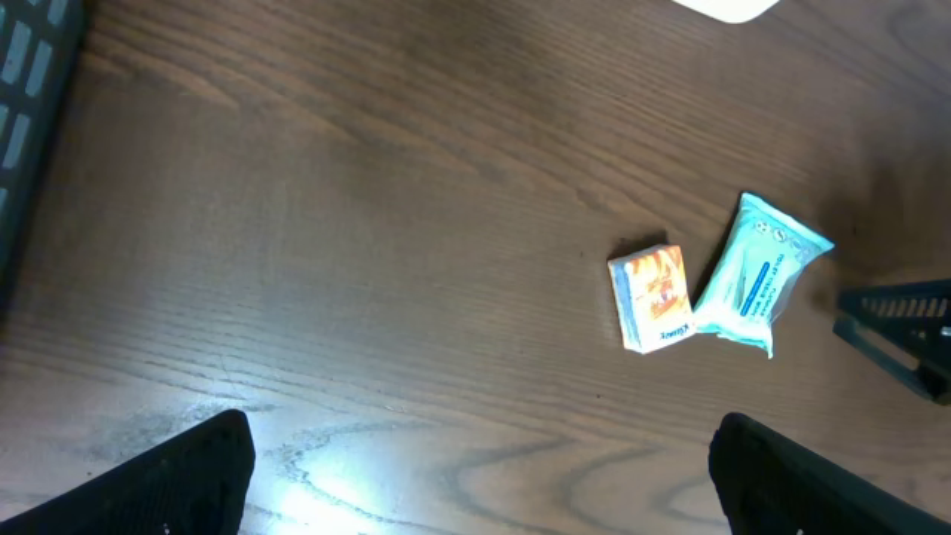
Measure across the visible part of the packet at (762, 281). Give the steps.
Actual size ≈ 12.2 cm
Edge pixels: (738, 341), (789, 216)
Size in pixels = √((789 - 738)² + (341 - 216)²) = 135 px
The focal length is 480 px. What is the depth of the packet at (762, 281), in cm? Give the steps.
Distance = focal length × actual size / size in pixels = 480 × 12.2 / 135 = 43.4 cm
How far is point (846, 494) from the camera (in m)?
0.063
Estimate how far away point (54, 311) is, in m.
0.275
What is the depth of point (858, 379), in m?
0.479
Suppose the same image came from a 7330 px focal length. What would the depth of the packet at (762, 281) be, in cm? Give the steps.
Distance = focal length × actual size / size in pixels = 7330 × 12.2 / 135 = 662.4 cm
